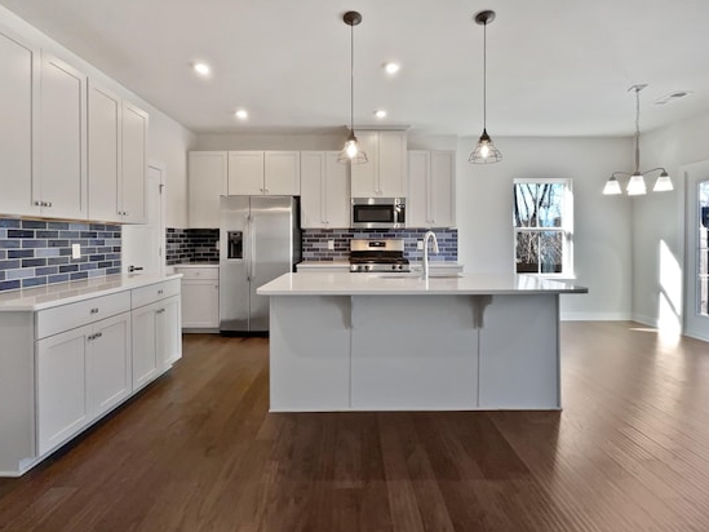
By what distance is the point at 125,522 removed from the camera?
1.73 meters

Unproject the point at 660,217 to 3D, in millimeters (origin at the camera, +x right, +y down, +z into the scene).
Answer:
(3902, -616, 5622)

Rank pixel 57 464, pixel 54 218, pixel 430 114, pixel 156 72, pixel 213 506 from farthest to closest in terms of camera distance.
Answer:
pixel 430 114 → pixel 156 72 → pixel 54 218 → pixel 57 464 → pixel 213 506

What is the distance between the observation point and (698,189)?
506 cm

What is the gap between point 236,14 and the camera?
113 inches

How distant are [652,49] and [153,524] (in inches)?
173

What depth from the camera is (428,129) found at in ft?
18.5

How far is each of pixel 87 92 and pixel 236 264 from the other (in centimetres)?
268

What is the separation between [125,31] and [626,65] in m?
3.89

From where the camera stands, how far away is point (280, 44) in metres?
3.29

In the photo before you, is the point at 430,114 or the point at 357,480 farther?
the point at 430,114

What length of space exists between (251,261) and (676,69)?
180 inches

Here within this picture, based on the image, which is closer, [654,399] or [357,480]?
[357,480]

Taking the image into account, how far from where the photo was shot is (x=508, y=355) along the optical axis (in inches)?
116

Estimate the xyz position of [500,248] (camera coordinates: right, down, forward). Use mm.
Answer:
(2017, -239, 6084)

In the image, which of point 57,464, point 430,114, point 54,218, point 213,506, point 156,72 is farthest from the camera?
point 430,114

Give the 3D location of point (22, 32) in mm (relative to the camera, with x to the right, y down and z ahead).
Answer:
(-2249, -1578, 3006)

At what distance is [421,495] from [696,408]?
7.30 ft

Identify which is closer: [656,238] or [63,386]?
[63,386]

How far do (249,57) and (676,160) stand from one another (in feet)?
16.7

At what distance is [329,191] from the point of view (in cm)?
562

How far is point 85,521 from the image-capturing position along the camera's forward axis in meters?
1.74

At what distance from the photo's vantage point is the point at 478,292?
2522 millimetres
